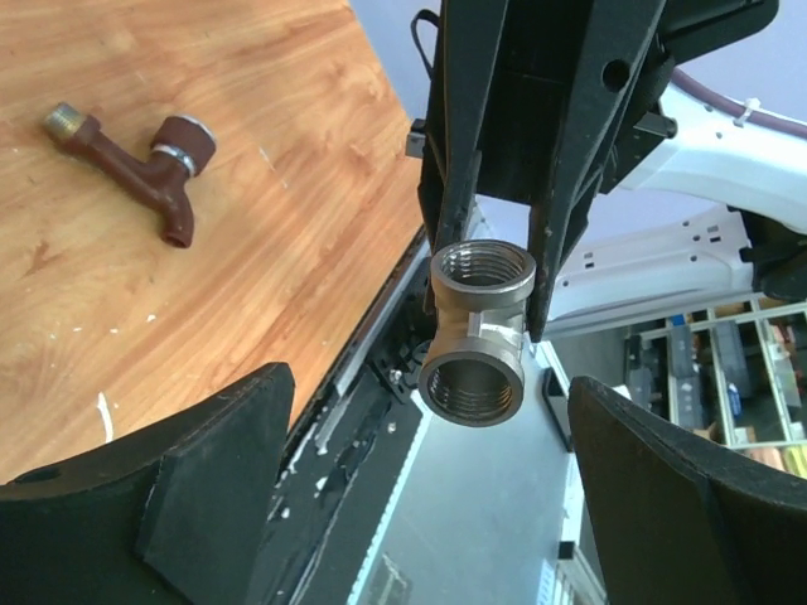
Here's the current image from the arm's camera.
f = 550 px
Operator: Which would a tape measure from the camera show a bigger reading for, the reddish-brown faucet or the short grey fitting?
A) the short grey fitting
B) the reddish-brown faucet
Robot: B
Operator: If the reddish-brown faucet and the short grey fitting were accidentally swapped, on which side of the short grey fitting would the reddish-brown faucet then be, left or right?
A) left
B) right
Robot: B
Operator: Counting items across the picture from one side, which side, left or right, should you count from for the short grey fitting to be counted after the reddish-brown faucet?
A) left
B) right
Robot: A
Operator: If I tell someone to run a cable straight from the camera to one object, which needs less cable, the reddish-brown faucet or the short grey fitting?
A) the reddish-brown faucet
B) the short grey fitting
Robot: B
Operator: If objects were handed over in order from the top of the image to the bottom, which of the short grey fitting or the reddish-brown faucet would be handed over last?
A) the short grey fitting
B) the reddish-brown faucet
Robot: A
